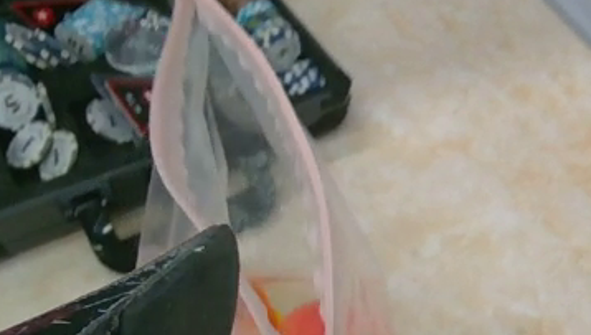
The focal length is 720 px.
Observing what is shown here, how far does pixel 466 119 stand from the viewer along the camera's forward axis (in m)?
0.658

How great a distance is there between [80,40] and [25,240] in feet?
0.551

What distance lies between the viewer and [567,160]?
623 millimetres

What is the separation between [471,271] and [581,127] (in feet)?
0.687

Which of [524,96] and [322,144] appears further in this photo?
[524,96]

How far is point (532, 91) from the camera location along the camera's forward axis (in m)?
0.685

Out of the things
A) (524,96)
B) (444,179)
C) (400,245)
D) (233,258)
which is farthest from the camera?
(524,96)

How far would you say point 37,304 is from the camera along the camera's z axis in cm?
53.5

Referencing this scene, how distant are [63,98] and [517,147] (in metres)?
0.382

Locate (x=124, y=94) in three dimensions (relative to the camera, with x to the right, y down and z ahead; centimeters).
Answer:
(-12.8, -5.7, 58.9)

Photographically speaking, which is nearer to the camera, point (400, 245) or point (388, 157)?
point (400, 245)

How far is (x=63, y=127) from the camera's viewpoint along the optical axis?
57.7 cm

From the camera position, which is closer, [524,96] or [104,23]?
[104,23]

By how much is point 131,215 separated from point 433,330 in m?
0.241

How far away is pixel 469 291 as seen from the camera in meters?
0.536

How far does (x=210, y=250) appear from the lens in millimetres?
135

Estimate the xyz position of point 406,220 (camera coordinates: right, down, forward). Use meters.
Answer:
(0.092, 0.043, 0.581)

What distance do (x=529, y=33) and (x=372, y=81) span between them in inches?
7.73

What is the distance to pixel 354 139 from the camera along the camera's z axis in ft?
2.097

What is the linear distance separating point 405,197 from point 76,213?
0.248 m

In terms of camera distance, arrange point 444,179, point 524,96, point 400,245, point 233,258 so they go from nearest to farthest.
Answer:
point 233,258
point 400,245
point 444,179
point 524,96

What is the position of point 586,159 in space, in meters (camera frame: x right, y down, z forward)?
(0.269, -0.007, 0.626)

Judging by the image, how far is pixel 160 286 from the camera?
11.3 cm
